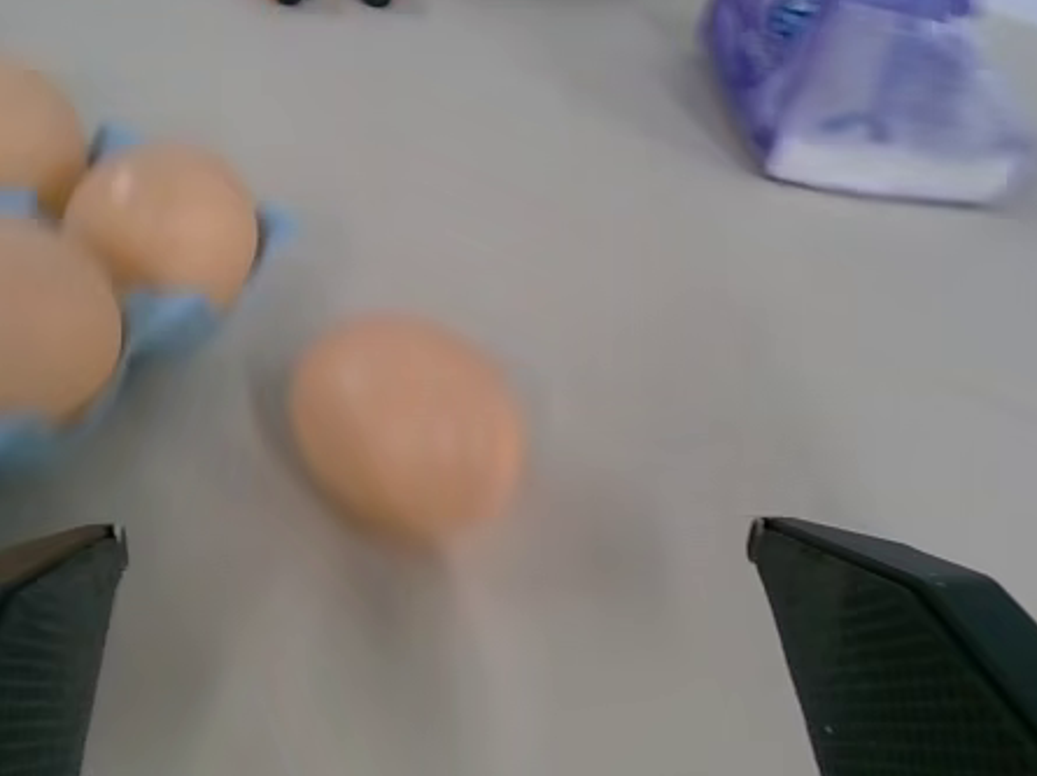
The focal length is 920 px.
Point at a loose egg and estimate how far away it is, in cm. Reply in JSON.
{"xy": [406, 422], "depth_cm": 16.7}
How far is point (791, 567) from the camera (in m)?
0.10
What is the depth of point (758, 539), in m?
0.10
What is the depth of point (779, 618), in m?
0.10
